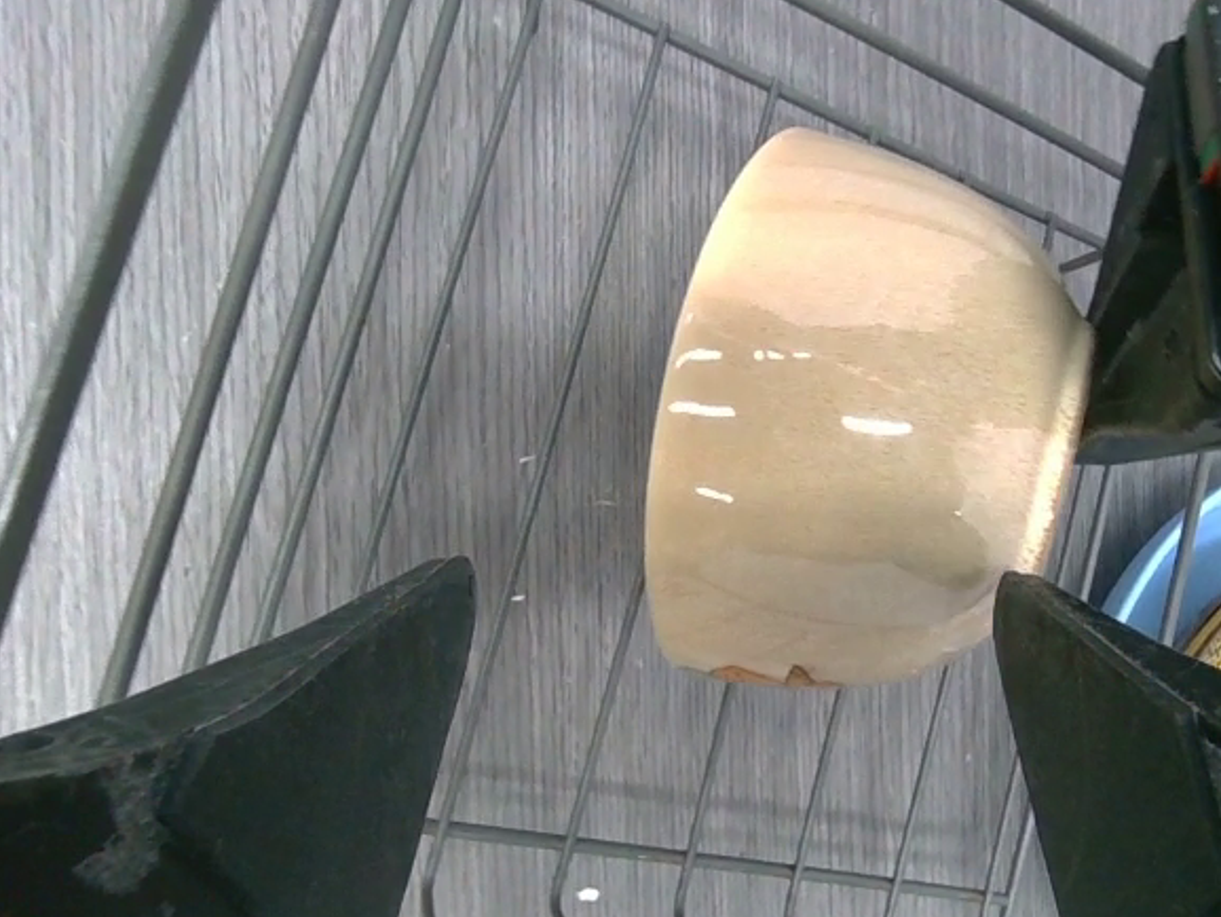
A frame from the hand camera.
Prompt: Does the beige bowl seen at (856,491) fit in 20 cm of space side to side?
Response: yes

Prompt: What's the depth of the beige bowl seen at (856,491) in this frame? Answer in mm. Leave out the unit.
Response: 148

